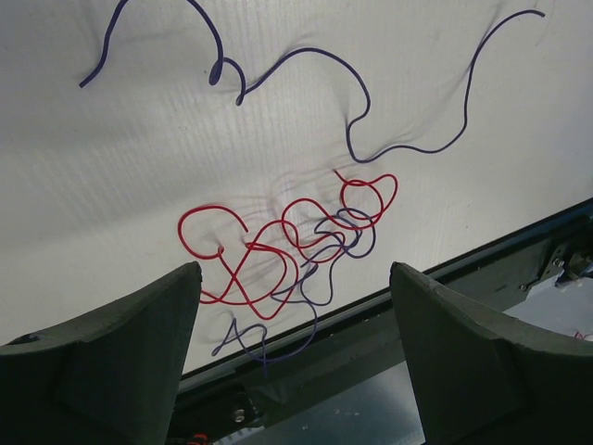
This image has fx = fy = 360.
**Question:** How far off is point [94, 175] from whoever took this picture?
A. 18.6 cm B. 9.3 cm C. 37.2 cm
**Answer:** A. 18.6 cm

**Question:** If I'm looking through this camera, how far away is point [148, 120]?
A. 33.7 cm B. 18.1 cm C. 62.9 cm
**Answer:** B. 18.1 cm

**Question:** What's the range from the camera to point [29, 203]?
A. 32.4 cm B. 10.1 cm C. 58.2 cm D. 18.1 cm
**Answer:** D. 18.1 cm

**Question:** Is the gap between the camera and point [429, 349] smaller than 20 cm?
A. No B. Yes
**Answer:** B. Yes

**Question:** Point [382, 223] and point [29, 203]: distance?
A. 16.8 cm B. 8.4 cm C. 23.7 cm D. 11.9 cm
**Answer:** C. 23.7 cm

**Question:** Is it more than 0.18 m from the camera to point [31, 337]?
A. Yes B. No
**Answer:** B. No

